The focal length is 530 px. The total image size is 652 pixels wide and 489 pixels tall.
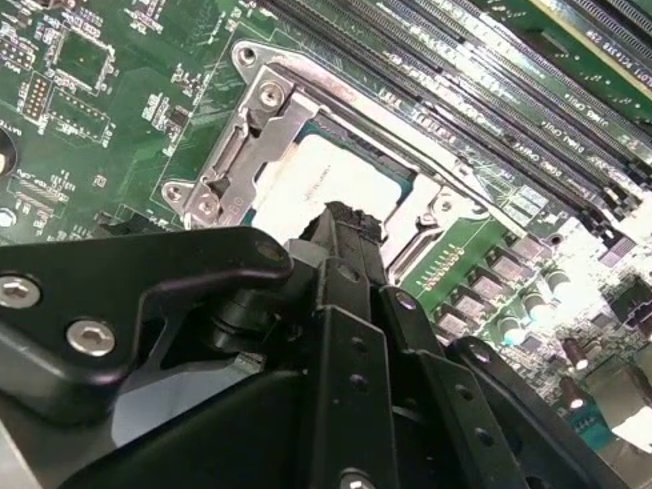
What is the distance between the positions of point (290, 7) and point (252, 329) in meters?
0.101

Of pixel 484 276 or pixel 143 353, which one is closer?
pixel 143 353

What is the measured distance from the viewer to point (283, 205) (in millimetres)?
184

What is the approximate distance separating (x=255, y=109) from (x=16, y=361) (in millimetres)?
125

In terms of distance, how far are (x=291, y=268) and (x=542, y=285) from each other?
130 mm

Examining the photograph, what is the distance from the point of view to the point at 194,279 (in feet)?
0.296

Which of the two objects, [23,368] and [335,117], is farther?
[335,117]

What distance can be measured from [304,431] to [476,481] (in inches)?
0.98

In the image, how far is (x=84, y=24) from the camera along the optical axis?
0.540 feet

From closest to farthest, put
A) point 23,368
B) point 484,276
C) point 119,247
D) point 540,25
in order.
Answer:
point 23,368 → point 119,247 → point 540,25 → point 484,276

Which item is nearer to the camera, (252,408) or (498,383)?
(252,408)

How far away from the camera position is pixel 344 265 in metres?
0.123

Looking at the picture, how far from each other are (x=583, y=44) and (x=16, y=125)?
0.185 metres

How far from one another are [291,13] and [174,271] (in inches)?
4.03

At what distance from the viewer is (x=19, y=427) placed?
0.207 ft

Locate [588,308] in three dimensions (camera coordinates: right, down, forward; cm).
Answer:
(10.3, 2.5, 20.9)

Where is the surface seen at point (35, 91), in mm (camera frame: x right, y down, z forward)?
(-98, -52, 175)

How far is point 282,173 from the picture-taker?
0.586 ft

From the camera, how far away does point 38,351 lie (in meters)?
0.062

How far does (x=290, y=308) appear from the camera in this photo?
0.111 m

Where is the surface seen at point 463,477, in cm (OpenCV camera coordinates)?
(1.9, 3.3, 7.4)

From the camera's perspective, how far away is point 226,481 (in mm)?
63

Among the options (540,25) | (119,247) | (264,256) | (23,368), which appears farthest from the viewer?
(540,25)
